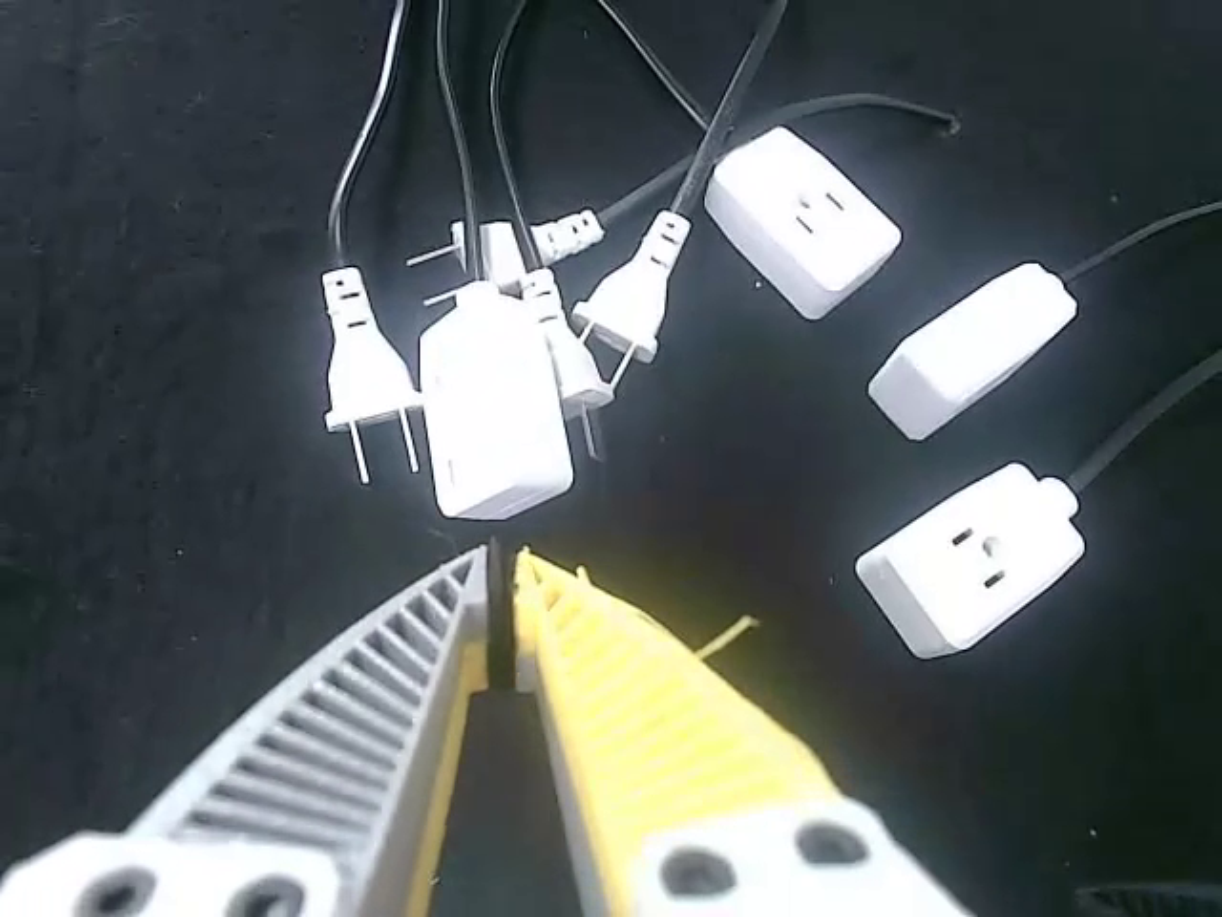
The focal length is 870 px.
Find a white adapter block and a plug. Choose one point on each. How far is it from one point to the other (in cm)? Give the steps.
White adapter block: pixel (951, 362), depth ~ 21.1 cm
Plug: pixel (969, 564), depth ~ 20.3 cm
Gap across the image ~ 4.8 cm
Depth gap = 21.1 - 20.3 = 0.8 cm
Straight-line distance = sqrt(gap across the image**2 + depth gap**2) = sqrt(4.8**2 + 0.8**2) = 4.9 cm
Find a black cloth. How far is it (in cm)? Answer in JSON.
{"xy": [193, 535], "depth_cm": 20.5}
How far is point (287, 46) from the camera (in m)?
0.25
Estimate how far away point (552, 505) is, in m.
0.22
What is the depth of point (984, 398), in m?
0.24
